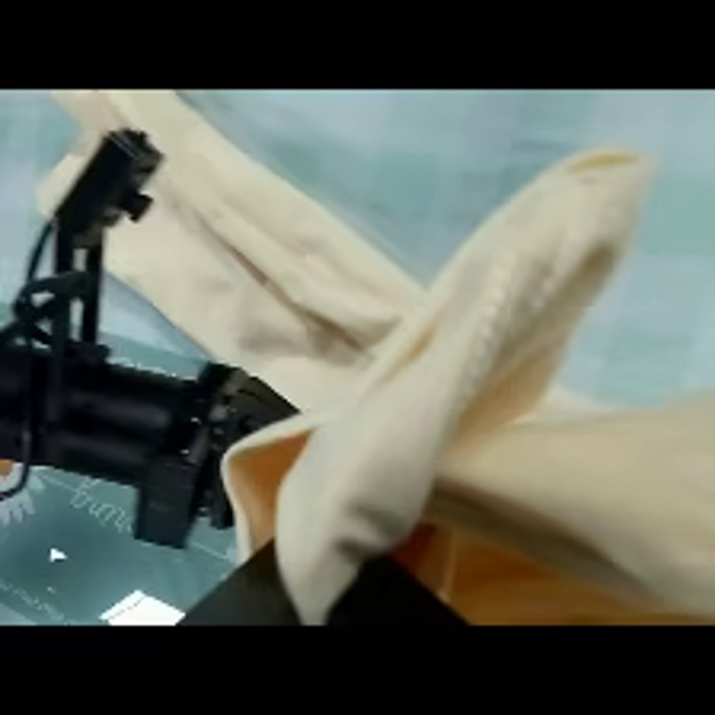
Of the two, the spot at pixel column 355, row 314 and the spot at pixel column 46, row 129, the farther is the spot at pixel column 46, row 129.
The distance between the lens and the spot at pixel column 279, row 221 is 468 millimeters.
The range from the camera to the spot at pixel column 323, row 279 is 452 millimeters.
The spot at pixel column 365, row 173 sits 449 millimeters from the camera.
